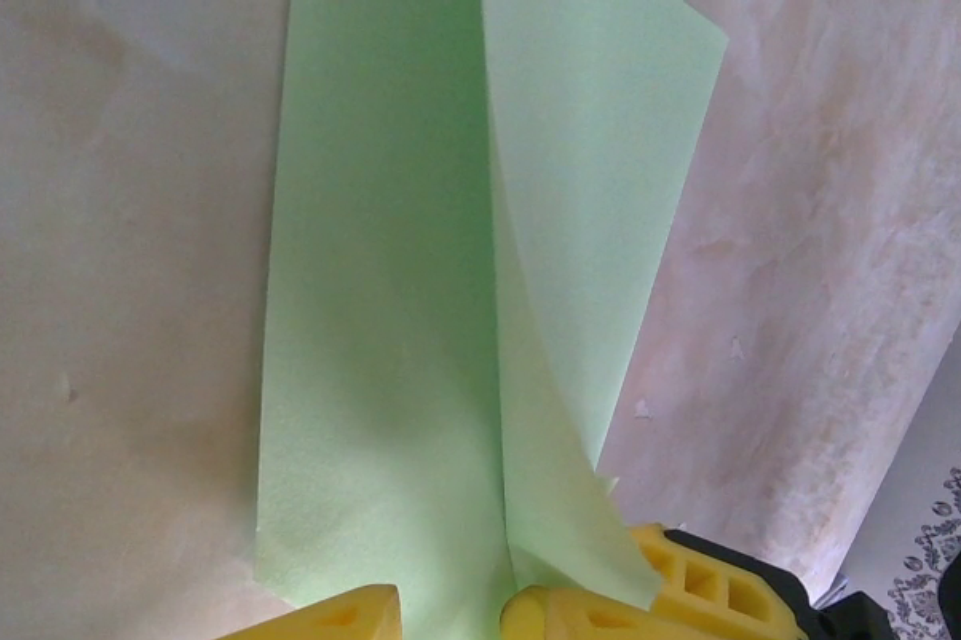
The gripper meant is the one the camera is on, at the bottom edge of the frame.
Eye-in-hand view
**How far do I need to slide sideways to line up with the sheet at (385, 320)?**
The lateral shift required before the jaws line up with the sheet at (385, 320) is 14 millimeters left.

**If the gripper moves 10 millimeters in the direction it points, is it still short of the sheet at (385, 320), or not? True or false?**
true

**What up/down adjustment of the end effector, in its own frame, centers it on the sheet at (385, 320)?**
In tool coordinates, the vertical delta from the gripper's pointing axis to the sheet at (385, 320) is 38 millimeters up.

